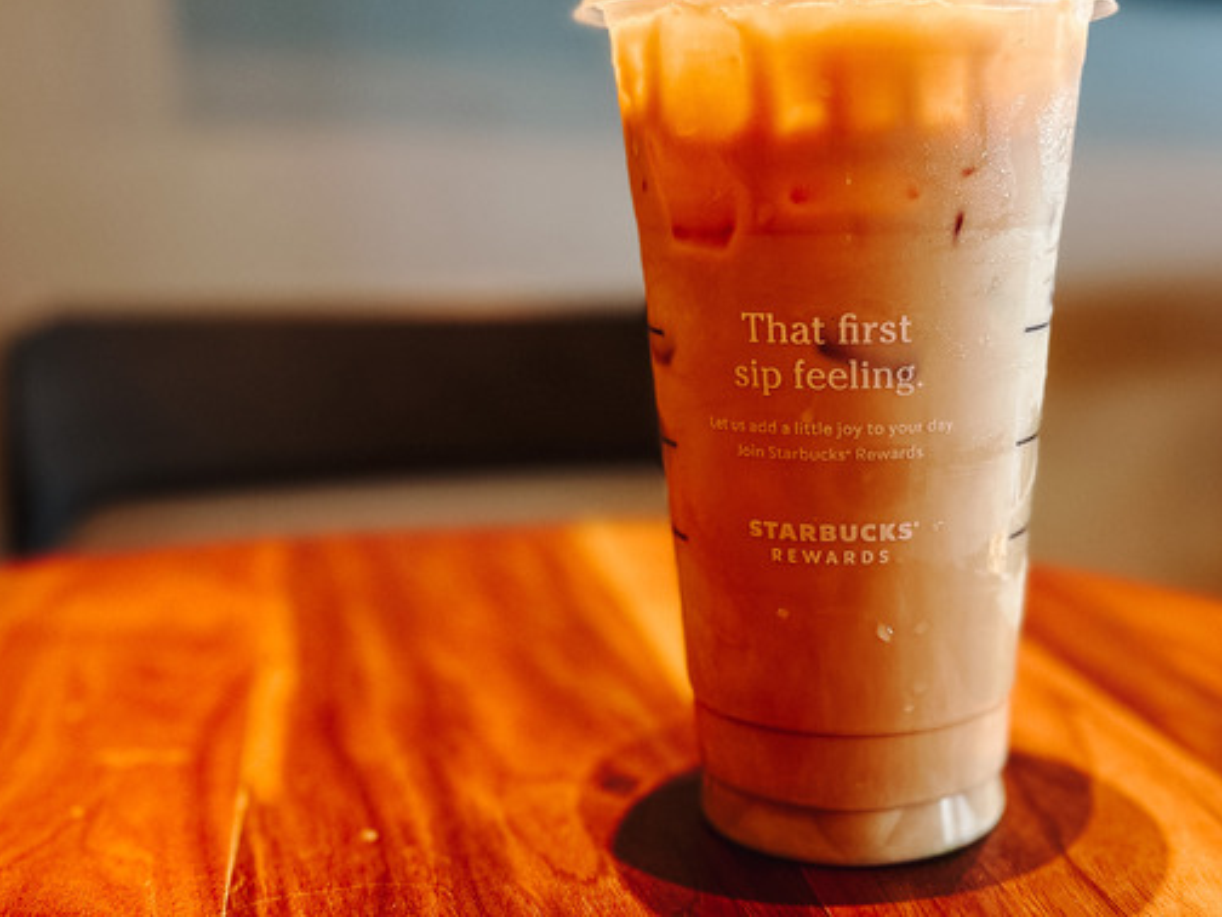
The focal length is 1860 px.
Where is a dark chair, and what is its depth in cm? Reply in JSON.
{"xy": [304, 403], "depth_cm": 102.8}
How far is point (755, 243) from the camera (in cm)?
35.5
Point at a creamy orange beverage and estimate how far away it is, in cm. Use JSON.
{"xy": [852, 333], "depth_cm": 35.4}
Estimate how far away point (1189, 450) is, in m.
1.438
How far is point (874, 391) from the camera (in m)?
0.357
